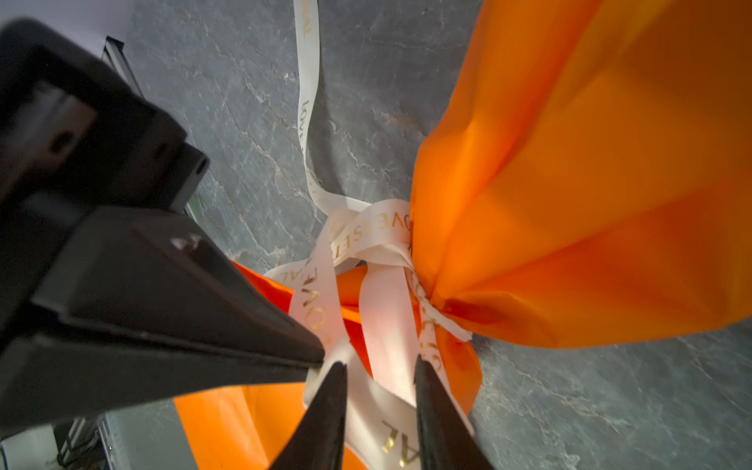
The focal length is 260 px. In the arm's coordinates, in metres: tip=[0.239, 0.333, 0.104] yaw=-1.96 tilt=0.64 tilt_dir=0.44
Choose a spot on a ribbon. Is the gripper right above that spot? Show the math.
Ribbon: at (386, 310)
Spot straight below the gripper: (377, 377)
Error right in the picture ≈ -0.010 m (as if seen from straight overhead; perspective puts the point's pixel right of the landing spot)
Error up in the picture ≈ 0.012 m
Picture right, in the arm's axes = (cos(yaw), sin(yaw)) = (cos(-1.96), sin(-1.96)) = (-0.379, -0.925)
Picture up, in the arm's axes = (-sin(yaw), cos(yaw)) = (0.925, -0.379)
Move = error right × picture right + error up × picture up = -0.010 × (-0.379, -0.925) + 0.012 × (0.925, -0.379) = (0.015, 0.005) m
New position = tip + move = (0.239, 0.333) + (0.015, 0.005) = (0.254, 0.338) m
Length of the move = √(0.015² + 0.005²) = 0.016 m
Lined up (within 0.02 m)? 0.016 < 0.02, so yes
